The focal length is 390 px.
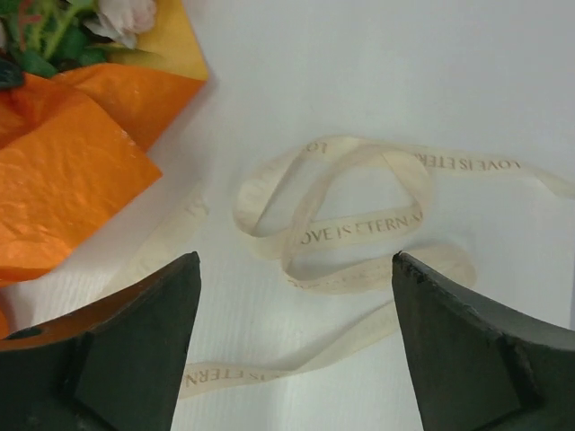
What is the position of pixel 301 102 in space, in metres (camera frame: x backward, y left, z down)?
(-0.318, -0.012, -0.092)

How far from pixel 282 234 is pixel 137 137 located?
0.417 ft

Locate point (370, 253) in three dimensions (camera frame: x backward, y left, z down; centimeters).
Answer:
(-31.3, -6.8, 3.1)

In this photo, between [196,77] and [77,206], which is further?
[196,77]

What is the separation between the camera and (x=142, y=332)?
95mm

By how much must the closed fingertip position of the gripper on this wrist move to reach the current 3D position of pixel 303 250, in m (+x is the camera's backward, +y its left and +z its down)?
(-0.157, -0.010, 0.011)

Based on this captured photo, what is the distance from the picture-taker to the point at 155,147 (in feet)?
0.98

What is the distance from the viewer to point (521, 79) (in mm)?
343

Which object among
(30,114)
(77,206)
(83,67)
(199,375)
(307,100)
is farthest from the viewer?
(307,100)

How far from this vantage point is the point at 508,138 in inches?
13.24

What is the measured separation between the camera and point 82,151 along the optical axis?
22.1cm

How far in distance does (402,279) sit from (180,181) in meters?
0.21

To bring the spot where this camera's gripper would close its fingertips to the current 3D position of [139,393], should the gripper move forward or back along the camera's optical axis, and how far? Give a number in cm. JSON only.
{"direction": "back", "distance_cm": 5.6}

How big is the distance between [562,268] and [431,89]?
0.638ft

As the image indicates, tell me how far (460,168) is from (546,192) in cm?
8.5

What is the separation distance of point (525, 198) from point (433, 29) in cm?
17.0

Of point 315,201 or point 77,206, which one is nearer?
point 77,206

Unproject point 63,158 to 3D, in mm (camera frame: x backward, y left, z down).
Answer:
(-216, 123, -31)

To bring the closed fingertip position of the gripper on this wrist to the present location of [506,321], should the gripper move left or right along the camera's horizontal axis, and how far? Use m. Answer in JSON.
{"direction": "right", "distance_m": 0.044}

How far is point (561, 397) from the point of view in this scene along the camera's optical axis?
5.4 cm

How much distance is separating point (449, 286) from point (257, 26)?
11.24 inches

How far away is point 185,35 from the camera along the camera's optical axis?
308 millimetres

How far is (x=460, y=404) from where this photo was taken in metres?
0.09

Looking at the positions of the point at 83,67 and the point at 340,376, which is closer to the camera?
the point at 83,67

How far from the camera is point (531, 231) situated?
331 mm

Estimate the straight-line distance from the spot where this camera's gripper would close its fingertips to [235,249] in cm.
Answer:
15.7

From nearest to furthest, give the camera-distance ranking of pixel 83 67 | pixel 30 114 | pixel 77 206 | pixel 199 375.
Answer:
1. pixel 77 206
2. pixel 30 114
3. pixel 83 67
4. pixel 199 375
